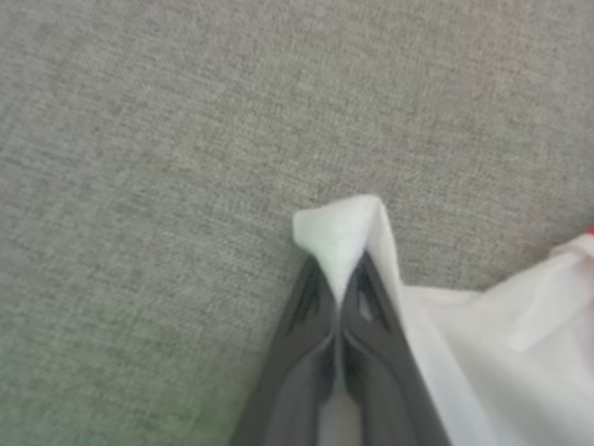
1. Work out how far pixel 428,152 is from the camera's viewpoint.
Approximately 10.9 cm.
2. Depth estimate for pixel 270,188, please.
Approximately 10.2 cm.
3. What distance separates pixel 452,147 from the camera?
Approximately 11.1 cm.
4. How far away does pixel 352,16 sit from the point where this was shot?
Approximately 12.2 cm.
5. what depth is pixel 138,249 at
Approximately 9.5 cm.
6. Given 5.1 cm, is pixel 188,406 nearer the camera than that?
No.
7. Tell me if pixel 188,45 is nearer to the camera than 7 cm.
No.
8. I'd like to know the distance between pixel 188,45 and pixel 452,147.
Approximately 6.8 cm.
